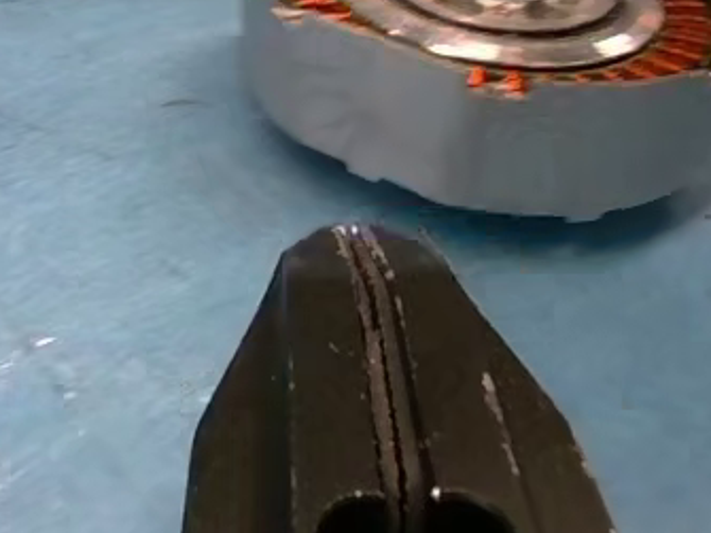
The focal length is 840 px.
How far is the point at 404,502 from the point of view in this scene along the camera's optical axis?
0.207 feet

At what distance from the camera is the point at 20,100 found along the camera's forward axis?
0.516 feet

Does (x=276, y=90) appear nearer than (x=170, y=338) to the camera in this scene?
No

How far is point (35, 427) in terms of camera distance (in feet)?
0.350

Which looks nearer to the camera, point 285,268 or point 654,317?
point 285,268

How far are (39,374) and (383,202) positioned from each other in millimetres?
66

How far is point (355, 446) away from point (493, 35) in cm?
9.3

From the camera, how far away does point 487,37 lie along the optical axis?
0.137 meters

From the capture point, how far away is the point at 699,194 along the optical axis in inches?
6.51

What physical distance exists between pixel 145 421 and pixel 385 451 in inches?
2.14

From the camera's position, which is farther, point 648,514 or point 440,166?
point 440,166

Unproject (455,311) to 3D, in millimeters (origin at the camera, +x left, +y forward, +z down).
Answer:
(-9, 80, 4)

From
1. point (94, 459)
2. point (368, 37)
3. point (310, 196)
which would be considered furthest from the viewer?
point (310, 196)

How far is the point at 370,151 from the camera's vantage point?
5.44 inches

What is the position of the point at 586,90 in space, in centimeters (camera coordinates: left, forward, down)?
(-3.4, 12.3, -2.6)

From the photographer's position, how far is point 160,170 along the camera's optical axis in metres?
0.148

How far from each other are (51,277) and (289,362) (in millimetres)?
68

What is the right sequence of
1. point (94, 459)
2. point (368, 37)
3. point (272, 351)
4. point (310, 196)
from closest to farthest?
1. point (272, 351)
2. point (94, 459)
3. point (368, 37)
4. point (310, 196)

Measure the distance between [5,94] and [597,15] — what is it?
0.113 m

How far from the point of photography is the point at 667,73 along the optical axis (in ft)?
0.451

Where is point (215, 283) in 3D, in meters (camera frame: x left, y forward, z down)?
(0.022, 0.129, 0.003)

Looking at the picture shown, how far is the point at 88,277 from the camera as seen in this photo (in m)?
0.126

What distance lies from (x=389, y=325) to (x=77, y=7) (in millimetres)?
144
